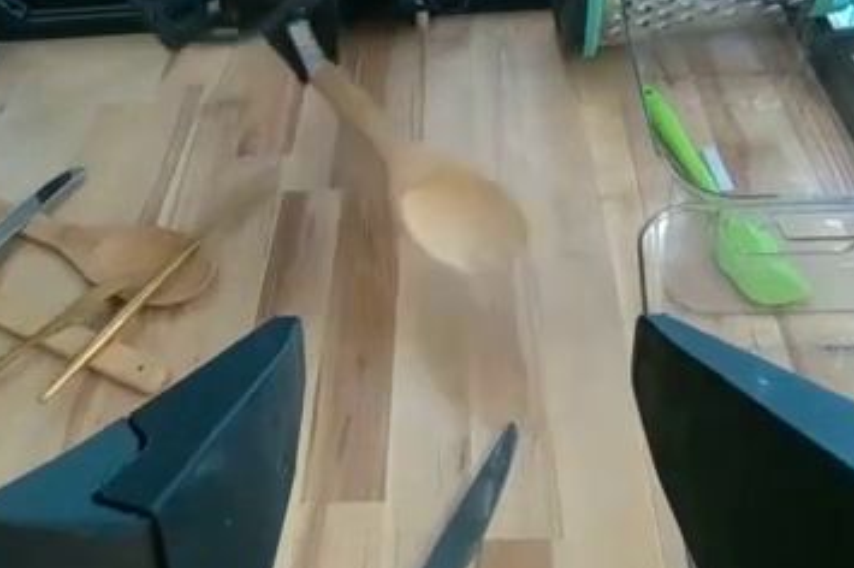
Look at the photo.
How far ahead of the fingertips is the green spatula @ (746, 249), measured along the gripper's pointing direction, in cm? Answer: 35.1 cm
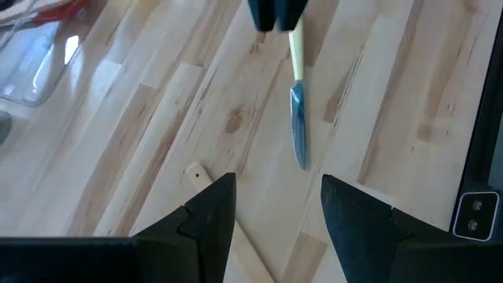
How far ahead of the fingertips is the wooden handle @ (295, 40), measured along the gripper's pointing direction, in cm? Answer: 25.9 cm
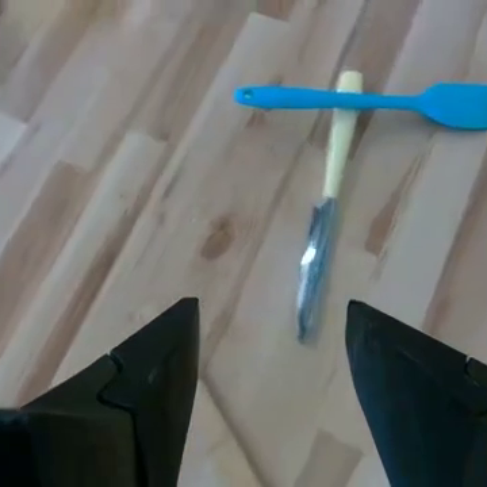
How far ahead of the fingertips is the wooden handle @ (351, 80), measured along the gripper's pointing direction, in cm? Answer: 27.6 cm
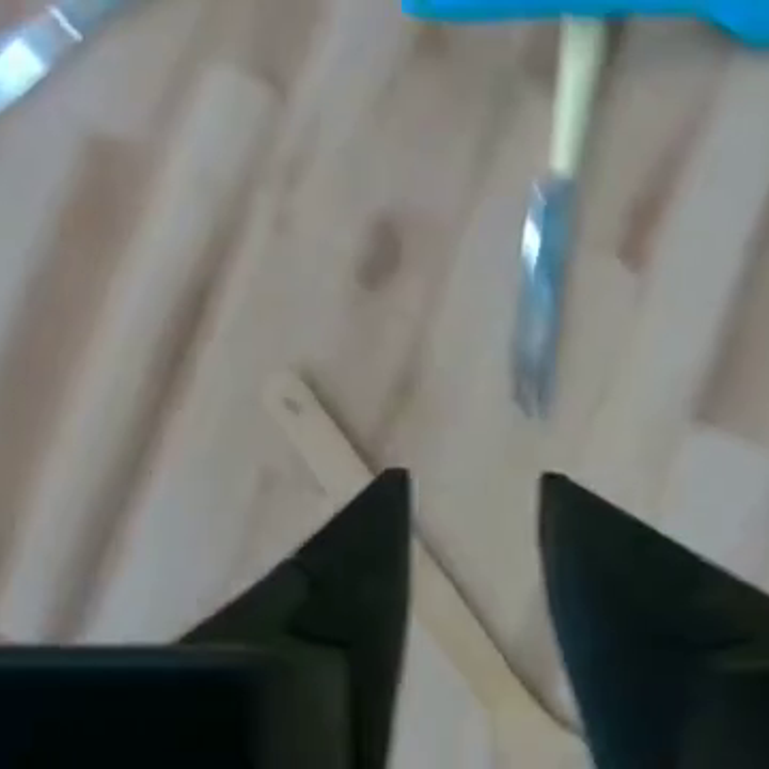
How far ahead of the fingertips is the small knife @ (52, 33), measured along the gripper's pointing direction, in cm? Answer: 26.5 cm
